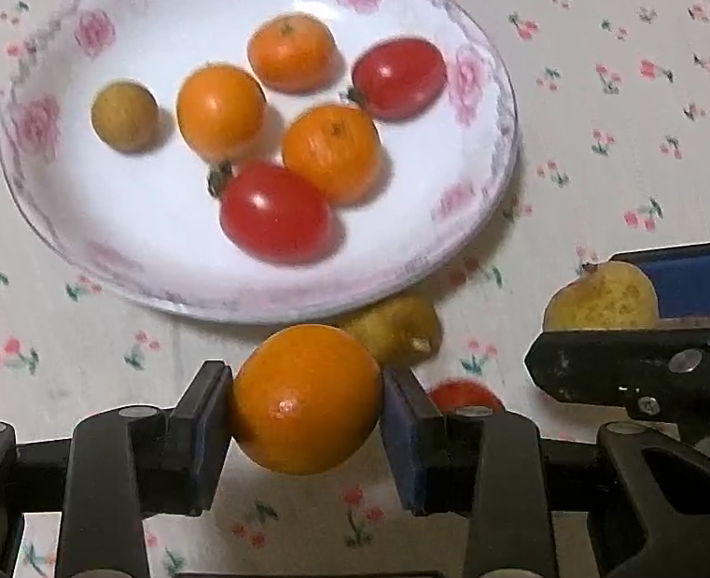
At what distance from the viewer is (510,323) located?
0.24 metres

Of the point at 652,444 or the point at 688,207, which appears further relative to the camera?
the point at 688,207

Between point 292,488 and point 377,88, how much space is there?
148mm

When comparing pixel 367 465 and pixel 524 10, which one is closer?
pixel 367 465

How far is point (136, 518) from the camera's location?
3.05 inches

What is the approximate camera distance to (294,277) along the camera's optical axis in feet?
0.75

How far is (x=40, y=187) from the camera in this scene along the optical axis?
216mm

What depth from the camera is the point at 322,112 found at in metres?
0.23

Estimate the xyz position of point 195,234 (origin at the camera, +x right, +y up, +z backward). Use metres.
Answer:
(-0.055, 0.018, -0.238)

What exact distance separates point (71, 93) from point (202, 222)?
0.258 ft

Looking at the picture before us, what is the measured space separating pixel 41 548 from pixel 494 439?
153 mm

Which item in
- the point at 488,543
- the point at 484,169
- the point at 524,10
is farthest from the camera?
the point at 524,10

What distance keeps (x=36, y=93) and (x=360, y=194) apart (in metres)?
0.13

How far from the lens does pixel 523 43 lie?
312mm

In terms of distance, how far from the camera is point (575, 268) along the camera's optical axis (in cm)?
25.4

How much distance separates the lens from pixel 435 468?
109 millimetres

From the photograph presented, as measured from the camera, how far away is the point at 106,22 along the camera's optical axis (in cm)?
26.5

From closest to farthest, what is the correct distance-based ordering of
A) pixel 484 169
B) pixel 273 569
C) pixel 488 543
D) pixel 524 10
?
pixel 488 543 → pixel 273 569 → pixel 484 169 → pixel 524 10

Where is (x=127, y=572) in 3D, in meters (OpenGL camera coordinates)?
(-0.023, -0.030, -0.066)

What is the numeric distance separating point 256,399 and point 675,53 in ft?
0.96

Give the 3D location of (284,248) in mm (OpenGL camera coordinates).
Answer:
(-22, 13, -221)
